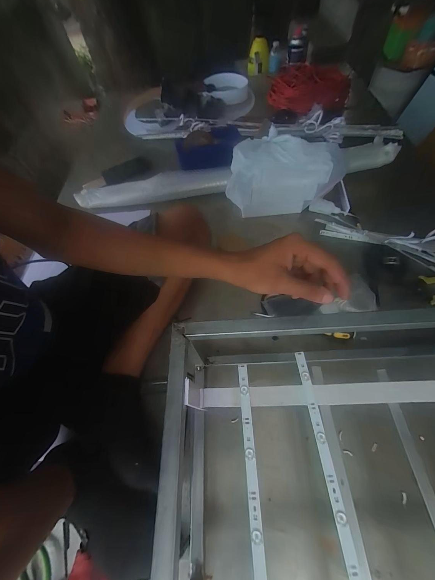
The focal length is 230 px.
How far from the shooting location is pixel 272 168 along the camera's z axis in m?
0.55

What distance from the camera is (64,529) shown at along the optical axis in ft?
1.24

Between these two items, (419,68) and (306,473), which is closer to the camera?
(306,473)

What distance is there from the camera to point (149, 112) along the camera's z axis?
909mm

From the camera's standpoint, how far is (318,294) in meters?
0.24

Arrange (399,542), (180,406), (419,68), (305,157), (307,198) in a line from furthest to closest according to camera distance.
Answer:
(419,68) > (307,198) > (305,157) > (399,542) > (180,406)

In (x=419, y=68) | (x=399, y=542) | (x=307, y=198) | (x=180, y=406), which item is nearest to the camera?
(x=180, y=406)

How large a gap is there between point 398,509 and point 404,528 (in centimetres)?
1.9

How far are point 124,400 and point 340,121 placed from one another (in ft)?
3.19

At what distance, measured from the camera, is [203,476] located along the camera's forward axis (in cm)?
39.6

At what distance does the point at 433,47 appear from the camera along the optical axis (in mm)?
1263

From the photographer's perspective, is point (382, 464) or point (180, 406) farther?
point (382, 464)

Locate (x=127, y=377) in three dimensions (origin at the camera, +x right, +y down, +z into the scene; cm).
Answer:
(-17.5, 16.6, 45.2)

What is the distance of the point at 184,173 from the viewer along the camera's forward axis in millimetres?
699

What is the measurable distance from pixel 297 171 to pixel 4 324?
24.15 inches

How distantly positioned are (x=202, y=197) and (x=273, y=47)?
3.490 ft

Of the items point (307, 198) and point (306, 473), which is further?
point (307, 198)

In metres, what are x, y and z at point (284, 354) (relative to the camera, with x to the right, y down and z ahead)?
(0.129, 0.124, 0.452)

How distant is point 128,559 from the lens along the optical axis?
13.47 inches

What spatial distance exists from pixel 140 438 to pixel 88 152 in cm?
200.3

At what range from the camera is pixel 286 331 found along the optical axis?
292 mm

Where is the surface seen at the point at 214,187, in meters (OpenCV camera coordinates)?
(-0.009, -0.311, 0.685)
